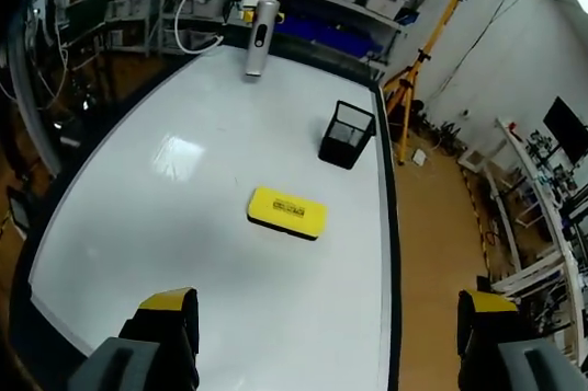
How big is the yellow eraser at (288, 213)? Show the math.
Real size ≈ 11.4 cm
Opposite edges: (251, 202), (325, 225)
Size in the image = √((325 − 251)² + (225 − 202)²) = 77 px
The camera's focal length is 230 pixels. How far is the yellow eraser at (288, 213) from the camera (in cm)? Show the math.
Distance = focal length × real size / size in the image = 230 × 11.4 / 77 = 34.1 cm
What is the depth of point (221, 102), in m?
0.449
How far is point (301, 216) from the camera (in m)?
0.333
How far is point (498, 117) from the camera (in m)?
1.835
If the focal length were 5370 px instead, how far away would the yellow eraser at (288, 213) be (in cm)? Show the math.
Distance = focal length × real size / size in the image = 5370 × 11.4 / 77 = 795.0 cm
